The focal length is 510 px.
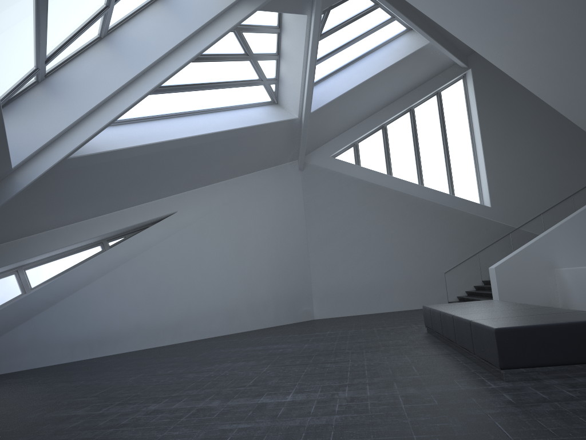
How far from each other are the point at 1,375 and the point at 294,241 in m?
10.4

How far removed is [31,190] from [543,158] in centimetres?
1904

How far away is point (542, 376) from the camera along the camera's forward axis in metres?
5.35

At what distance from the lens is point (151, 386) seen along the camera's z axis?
7133 mm

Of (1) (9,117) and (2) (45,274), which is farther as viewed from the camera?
(2) (45,274)

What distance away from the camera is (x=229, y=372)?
780 centimetres

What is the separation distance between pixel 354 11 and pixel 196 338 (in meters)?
11.8

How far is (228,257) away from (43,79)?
742 cm

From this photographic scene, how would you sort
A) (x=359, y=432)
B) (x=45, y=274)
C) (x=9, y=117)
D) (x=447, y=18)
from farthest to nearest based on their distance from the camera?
(x=447, y=18) → (x=45, y=274) → (x=9, y=117) → (x=359, y=432)

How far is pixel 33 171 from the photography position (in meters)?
10.2

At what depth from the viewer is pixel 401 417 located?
4.36 metres

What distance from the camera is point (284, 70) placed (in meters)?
16.6

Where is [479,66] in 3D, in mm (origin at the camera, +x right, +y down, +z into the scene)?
(7775, -6390, 21184)

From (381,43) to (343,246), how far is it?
774cm

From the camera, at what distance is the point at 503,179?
20.6 m

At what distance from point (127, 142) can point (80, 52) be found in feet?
8.14

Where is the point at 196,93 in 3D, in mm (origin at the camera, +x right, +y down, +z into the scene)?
(-2771, -3605, 14499)

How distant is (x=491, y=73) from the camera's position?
21231 millimetres

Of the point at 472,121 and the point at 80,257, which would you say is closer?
the point at 80,257

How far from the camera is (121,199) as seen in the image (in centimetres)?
1305

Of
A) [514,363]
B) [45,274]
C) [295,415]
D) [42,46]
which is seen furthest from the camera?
[45,274]

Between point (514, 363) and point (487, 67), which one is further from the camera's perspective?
point (487, 67)

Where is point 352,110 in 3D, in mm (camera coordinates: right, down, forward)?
(2253, -4128, 19118)
